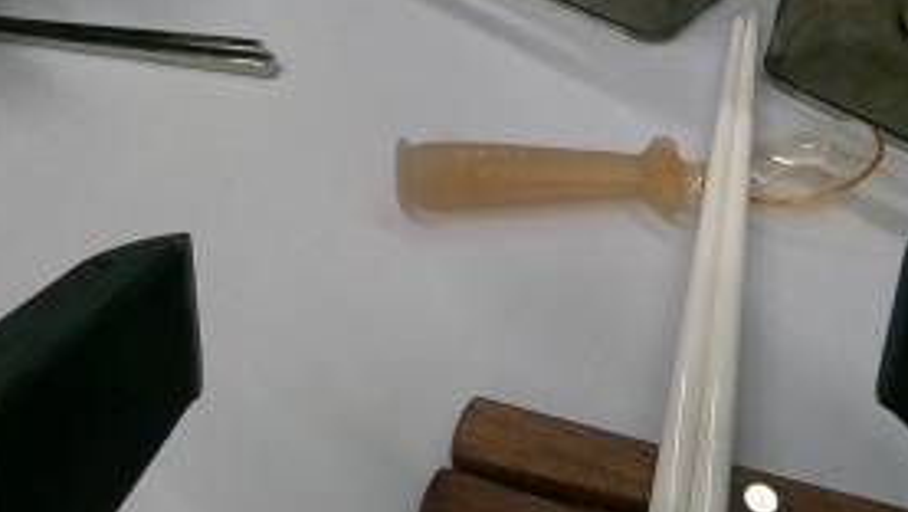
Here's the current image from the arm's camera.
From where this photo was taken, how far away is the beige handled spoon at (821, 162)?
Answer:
19.9 cm
